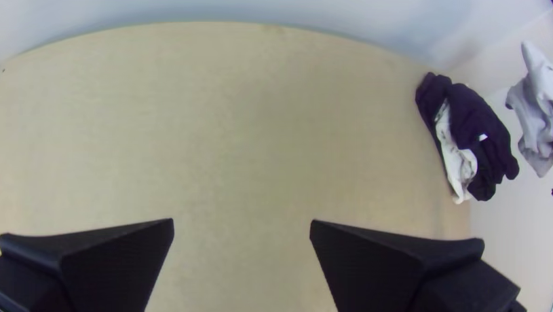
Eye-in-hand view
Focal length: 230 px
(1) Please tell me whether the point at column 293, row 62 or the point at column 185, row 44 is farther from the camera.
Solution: point at column 293, row 62
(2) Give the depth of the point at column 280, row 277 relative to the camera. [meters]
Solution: 0.308
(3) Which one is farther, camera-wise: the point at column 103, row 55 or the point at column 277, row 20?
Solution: point at column 277, row 20
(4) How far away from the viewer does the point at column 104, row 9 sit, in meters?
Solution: 0.261
